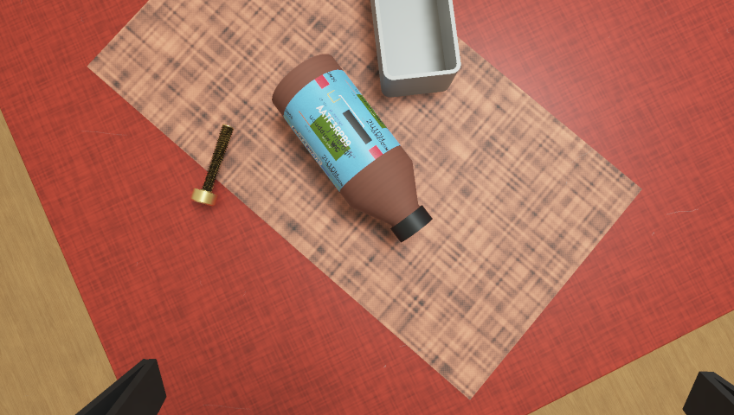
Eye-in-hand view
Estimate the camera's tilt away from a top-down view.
4 degrees
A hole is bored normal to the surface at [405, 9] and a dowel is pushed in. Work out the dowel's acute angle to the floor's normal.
0 degrees
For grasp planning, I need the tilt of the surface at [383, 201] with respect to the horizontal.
37 degrees
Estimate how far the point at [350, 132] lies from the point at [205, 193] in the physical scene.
127 mm
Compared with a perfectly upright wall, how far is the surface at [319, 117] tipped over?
72 degrees
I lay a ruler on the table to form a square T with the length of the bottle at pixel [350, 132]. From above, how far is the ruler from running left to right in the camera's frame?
41 degrees
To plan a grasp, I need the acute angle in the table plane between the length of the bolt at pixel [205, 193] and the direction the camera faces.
13 degrees
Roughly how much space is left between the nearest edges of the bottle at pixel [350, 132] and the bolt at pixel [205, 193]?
41 mm
